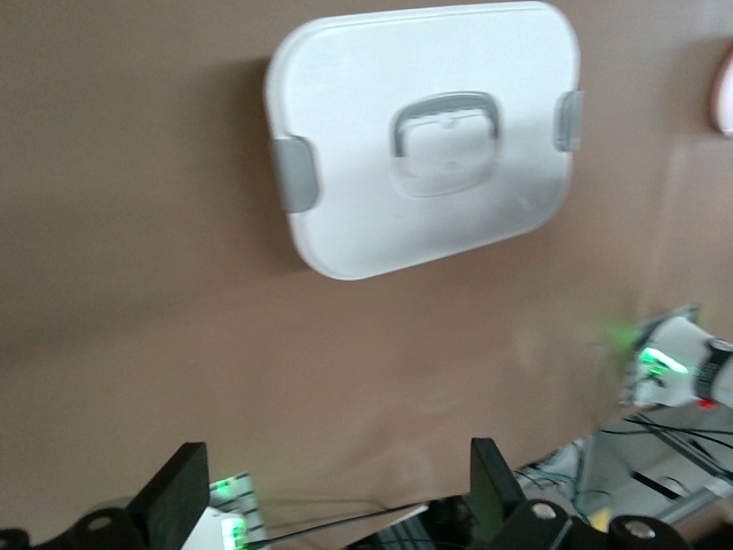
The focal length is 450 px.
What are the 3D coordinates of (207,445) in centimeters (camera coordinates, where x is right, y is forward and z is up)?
(-23.2, 63.2, -23.7)

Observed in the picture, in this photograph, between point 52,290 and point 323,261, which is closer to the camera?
point 323,261

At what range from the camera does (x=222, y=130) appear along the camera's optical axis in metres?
0.498

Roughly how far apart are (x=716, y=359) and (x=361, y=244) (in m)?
0.862

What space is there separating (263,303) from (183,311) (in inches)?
3.92

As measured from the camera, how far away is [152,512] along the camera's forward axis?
11.4 cm

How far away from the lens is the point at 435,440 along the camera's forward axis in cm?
82.4

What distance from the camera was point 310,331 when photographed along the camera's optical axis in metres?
0.635

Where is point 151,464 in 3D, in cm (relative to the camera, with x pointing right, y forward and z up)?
(-30.1, 60.7, -25.5)

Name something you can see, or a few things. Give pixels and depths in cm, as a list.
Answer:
- box (378, 218): 44.5 cm

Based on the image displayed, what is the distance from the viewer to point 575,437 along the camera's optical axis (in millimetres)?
1013

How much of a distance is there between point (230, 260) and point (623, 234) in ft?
2.328

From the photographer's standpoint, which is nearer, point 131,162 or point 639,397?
point 131,162

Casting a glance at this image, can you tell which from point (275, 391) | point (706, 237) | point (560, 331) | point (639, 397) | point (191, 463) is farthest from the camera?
point (639, 397)

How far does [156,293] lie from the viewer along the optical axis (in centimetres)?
53.1

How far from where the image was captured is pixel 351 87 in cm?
38.8

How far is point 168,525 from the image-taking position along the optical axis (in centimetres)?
12.1

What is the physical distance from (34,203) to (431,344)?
21.99 inches
